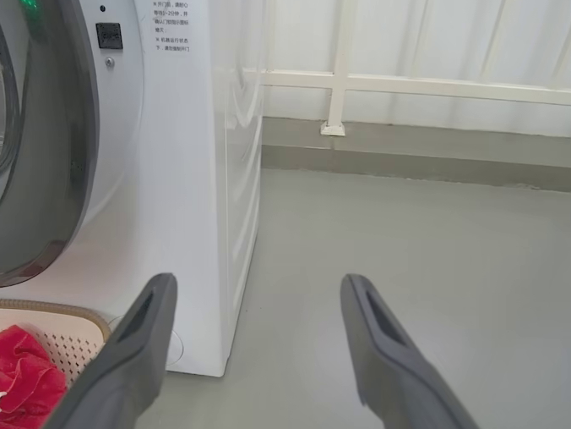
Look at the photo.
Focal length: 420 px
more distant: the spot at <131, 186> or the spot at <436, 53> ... The spot at <436, 53>.
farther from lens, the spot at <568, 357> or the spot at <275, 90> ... The spot at <275, 90>.
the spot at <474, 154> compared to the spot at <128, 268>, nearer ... The spot at <128, 268>.
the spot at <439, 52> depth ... 1.33 metres.
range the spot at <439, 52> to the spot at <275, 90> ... 0.50 metres.
